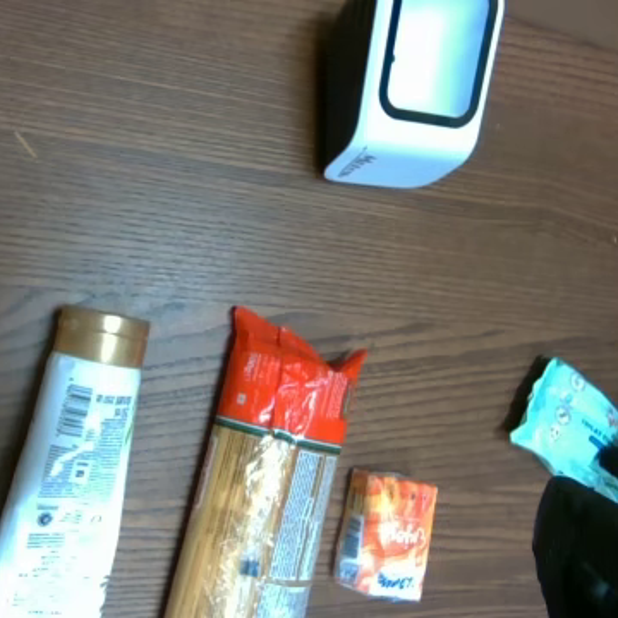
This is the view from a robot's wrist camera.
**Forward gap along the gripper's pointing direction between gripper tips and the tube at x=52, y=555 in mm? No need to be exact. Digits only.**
130

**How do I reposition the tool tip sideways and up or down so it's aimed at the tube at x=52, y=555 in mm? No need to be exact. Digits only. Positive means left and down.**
92, 166

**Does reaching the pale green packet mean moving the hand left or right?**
right

